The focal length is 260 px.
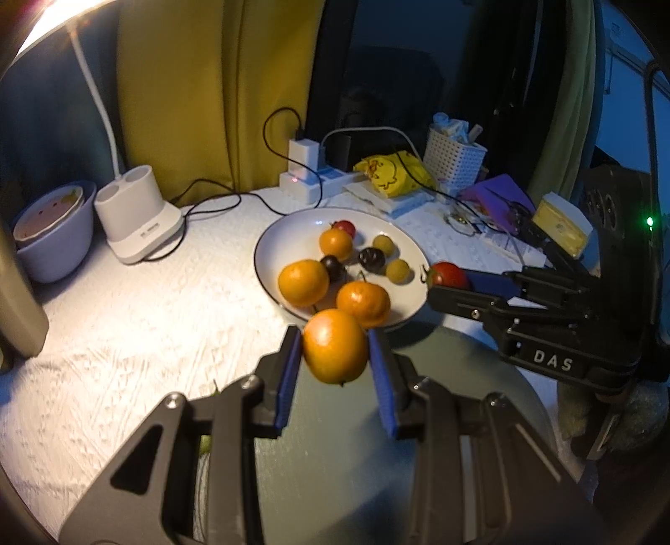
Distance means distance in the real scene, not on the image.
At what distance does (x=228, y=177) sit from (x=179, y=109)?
0.142 meters

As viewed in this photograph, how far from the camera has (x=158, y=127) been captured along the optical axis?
0.230 metres

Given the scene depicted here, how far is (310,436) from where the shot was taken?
0.489 ft

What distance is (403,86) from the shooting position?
0.486 metres

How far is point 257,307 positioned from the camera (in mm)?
226

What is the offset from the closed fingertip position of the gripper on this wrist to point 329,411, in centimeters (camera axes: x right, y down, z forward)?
(-0.3, 6.6, 3.4)

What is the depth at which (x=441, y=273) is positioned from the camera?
0.166 m

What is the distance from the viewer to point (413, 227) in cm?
36.3

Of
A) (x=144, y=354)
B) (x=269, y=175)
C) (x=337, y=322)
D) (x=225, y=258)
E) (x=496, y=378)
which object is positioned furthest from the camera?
(x=269, y=175)

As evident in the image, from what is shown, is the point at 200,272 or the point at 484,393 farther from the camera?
the point at 200,272

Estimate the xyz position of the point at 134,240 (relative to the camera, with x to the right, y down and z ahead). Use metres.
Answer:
(-0.242, -0.037, 0.241)

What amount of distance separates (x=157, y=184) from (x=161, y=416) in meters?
0.345

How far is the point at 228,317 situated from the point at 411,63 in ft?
2.137

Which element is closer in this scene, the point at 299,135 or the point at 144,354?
the point at 144,354

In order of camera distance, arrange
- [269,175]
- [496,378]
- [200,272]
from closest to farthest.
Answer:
[496,378]
[200,272]
[269,175]

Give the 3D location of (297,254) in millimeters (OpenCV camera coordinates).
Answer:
(-40, -18, 275)

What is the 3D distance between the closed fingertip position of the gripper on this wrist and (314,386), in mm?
72

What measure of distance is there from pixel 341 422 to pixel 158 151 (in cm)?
36.9

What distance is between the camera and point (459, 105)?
647mm

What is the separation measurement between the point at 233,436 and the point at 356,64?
55.2 centimetres

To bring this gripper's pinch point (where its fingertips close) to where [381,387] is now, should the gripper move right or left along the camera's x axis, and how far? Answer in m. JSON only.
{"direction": "right", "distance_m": 0.018}

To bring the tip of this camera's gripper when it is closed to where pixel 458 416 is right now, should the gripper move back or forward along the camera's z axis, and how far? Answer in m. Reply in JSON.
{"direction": "back", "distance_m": 0.066}

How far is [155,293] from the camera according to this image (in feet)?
0.698

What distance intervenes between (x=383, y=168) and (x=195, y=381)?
366 mm

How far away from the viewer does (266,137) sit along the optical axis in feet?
1.081

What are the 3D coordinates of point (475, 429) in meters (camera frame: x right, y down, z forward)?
(0.045, 0.050, 0.060)

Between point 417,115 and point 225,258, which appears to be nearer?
point 225,258
